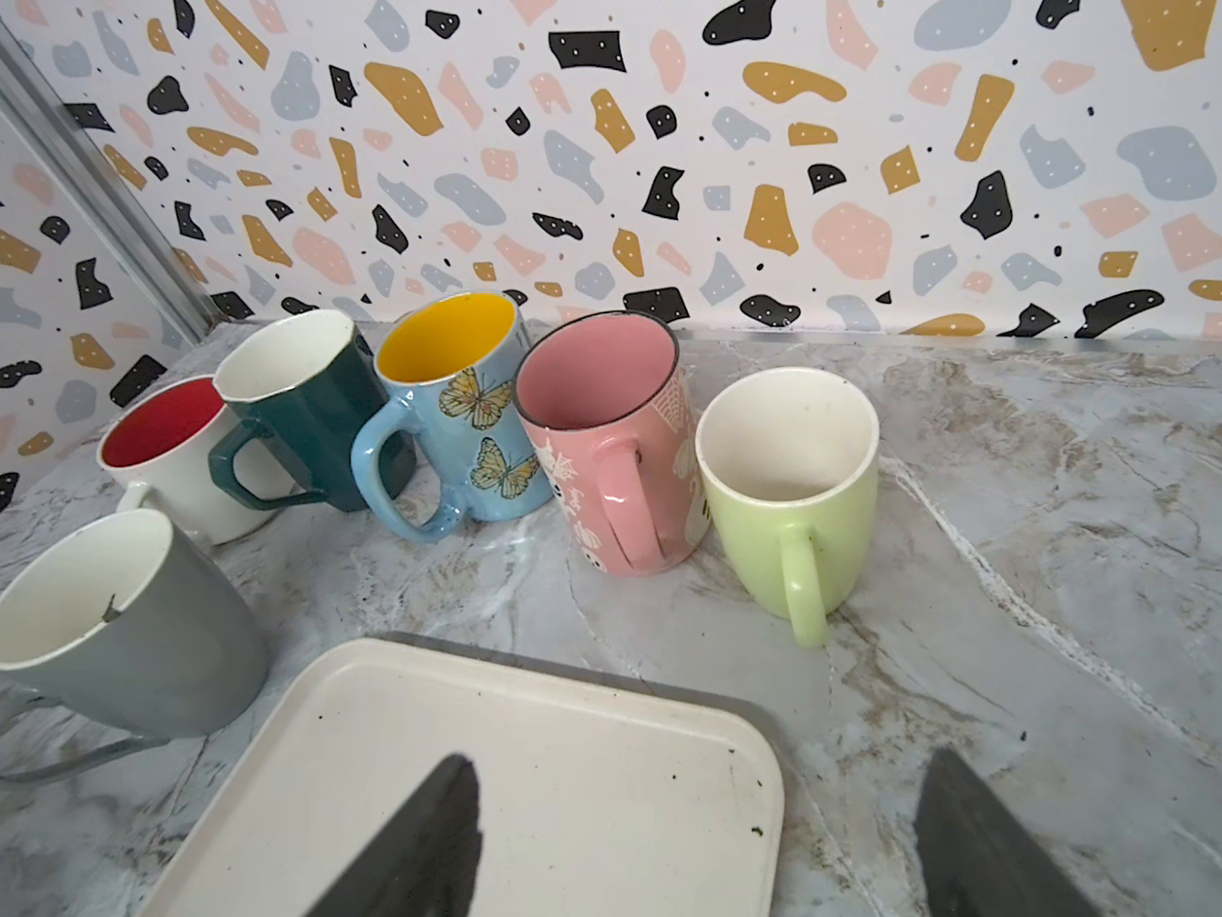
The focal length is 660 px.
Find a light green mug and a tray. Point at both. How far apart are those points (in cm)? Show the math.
Light green mug: pixel (788, 427), depth ≈ 33.1 cm
Tray: pixel (632, 792), depth ≈ 29.3 cm
Difference across the image ≈ 16.9 cm
Depth difference = 33.1 - 29.3 = 3.8 cm
Distance = sqrt(difference across the image^2 + depth difference^2) = sqrt(16.9^2 + 3.8^2) = 17.3 cm
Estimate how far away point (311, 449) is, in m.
0.402
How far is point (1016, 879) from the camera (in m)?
0.069
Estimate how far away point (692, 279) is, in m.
0.545
